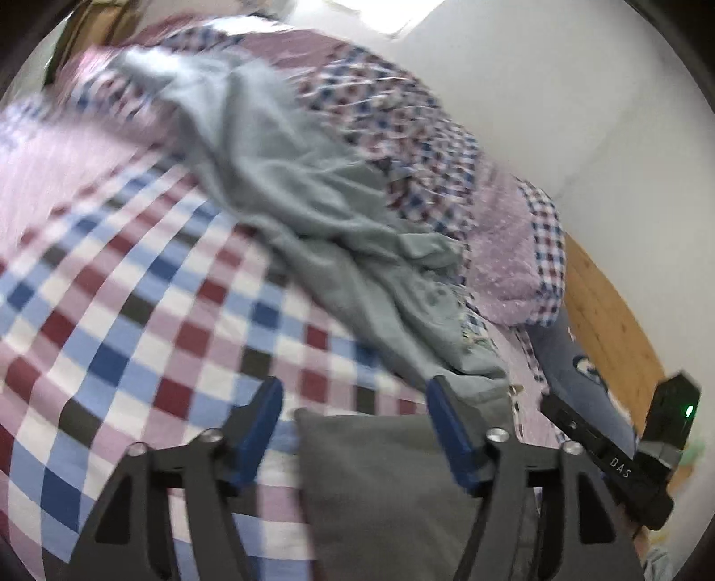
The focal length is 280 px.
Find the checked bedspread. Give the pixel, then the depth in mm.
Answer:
(133, 313), 144 mm

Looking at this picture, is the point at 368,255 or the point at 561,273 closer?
the point at 368,255

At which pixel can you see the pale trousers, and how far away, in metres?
[312, 209], 0.293 metres

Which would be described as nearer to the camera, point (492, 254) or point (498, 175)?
point (492, 254)

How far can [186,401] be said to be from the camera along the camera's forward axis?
5.40 inches

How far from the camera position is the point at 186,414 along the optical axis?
0.132 m

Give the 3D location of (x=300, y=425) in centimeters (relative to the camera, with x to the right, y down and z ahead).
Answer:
(-3.3, 7.3, 16.2)

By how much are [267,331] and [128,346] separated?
0.357 feet

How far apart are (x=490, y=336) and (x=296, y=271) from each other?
0.440 meters

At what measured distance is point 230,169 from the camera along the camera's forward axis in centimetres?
28.7

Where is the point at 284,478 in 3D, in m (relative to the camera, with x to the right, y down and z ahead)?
(-0.041, 0.102, 0.141)

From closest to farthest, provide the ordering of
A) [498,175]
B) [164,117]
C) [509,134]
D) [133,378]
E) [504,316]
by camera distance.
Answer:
1. [133,378]
2. [164,117]
3. [504,316]
4. [498,175]
5. [509,134]

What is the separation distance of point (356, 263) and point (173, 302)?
19.3 cm

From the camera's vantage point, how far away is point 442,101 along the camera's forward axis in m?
0.848

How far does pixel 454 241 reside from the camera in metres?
0.557

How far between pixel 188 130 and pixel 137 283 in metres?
0.263

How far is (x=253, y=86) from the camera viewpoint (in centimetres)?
32.0

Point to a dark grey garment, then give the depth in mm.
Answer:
[384,482], 143 mm

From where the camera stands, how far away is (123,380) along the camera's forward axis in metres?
0.116

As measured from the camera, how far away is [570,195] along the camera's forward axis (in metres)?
1.054
